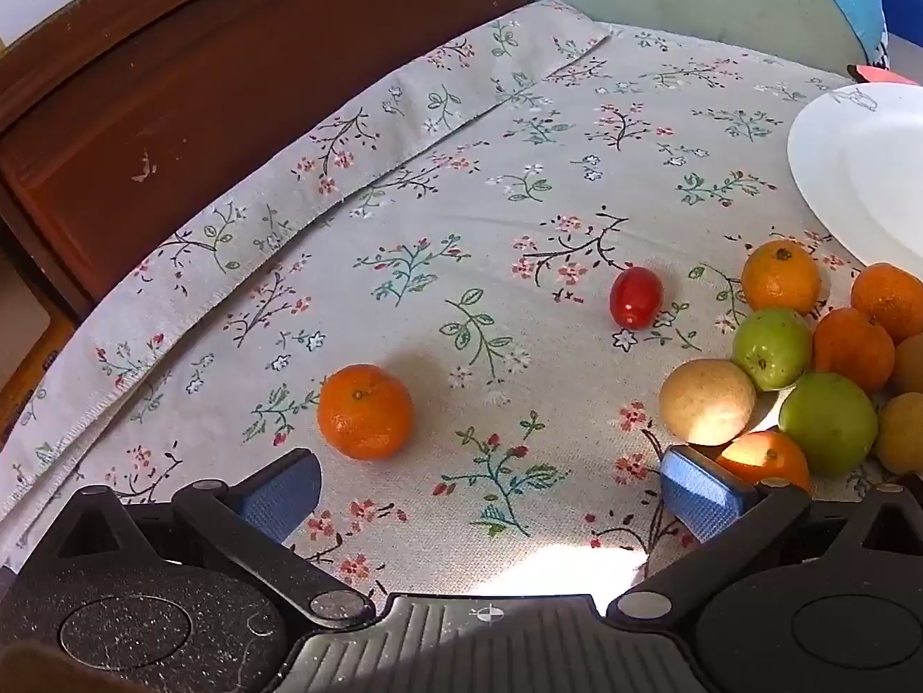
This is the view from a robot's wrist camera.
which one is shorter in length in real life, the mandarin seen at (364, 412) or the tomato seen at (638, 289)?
The tomato

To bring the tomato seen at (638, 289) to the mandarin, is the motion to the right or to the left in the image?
Left

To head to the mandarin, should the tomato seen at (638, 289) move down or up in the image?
Down

